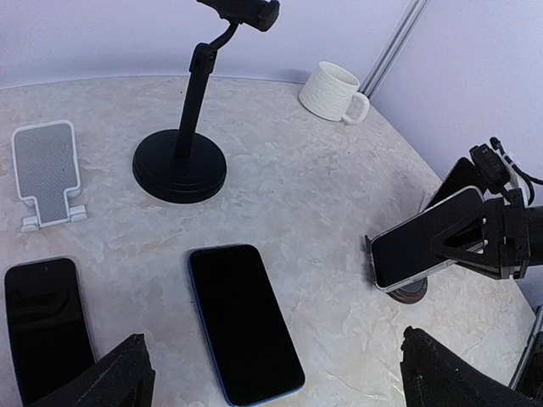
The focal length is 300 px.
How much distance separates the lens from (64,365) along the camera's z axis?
0.16 meters

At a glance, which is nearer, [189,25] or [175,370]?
[175,370]

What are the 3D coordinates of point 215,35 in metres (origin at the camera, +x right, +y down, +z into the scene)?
(-0.104, -0.307, 0.480)

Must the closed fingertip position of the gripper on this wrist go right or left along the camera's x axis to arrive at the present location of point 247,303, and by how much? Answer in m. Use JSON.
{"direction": "left", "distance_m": 0.023}

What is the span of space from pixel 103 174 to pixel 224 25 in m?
0.35

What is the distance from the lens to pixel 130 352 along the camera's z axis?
0.272 ft

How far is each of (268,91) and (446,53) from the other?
0.46 metres

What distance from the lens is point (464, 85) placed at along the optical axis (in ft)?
1.86

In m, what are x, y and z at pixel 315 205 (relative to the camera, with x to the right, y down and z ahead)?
(0.055, 0.002, 0.384)

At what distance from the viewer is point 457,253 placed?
0.24 m

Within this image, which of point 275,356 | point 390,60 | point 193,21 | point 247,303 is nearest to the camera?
point 275,356

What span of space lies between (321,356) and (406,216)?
28.6cm

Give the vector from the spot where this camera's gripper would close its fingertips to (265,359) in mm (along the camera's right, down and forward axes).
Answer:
(-7, 78, 133)

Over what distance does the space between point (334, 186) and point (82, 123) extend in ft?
1.19

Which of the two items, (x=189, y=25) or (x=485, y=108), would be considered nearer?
(x=189, y=25)

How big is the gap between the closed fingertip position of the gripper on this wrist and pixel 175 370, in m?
0.15

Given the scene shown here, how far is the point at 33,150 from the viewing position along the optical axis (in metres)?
0.21

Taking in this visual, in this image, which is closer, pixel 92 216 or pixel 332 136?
pixel 92 216

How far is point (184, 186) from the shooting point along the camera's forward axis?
0.31m

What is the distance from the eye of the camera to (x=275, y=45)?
557mm

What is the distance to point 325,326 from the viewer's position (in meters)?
0.27

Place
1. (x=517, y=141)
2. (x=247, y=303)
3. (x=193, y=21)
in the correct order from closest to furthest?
1. (x=247, y=303)
2. (x=193, y=21)
3. (x=517, y=141)

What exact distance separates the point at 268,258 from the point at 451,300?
0.28 meters

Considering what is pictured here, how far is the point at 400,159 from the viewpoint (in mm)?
574

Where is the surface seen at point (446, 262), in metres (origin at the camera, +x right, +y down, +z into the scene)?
(0.174, 0.058, 0.261)

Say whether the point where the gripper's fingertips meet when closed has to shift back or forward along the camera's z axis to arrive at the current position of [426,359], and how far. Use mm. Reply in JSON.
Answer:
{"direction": "back", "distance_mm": 19}

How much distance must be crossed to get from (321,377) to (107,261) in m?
0.22
